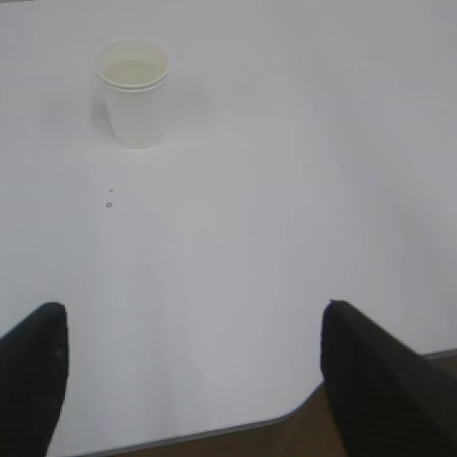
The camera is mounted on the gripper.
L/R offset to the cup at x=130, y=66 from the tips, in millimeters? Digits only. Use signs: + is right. -60
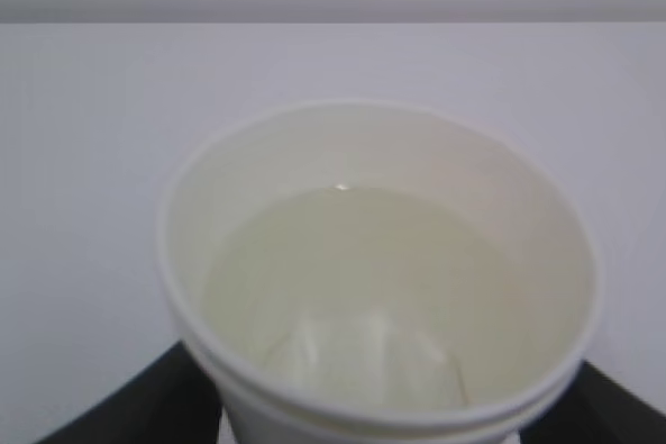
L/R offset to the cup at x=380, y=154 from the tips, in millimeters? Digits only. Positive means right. 2
